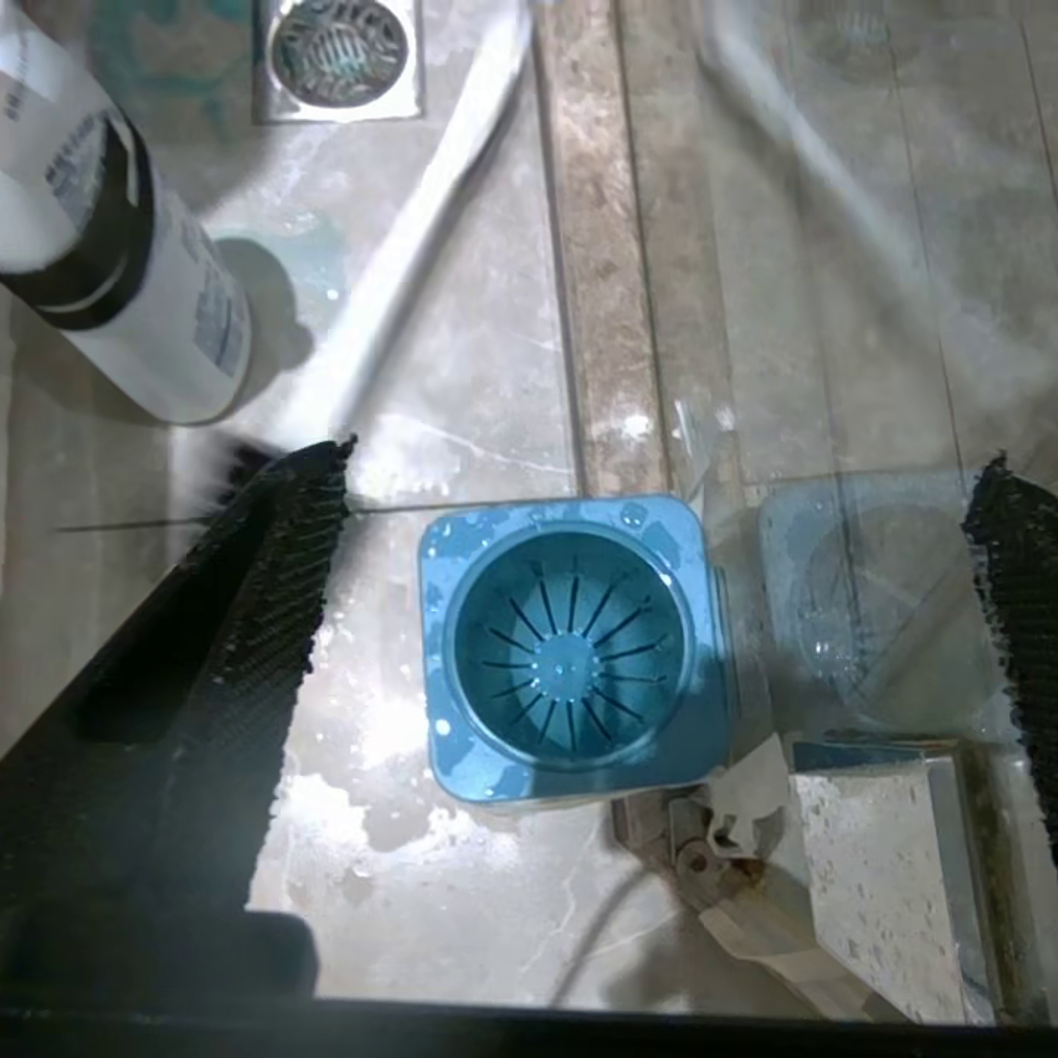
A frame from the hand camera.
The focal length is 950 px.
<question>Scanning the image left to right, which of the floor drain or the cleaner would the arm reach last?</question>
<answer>the floor drain</answer>
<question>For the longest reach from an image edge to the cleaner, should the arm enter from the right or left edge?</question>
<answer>right</answer>
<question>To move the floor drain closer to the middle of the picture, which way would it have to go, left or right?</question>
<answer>right</answer>
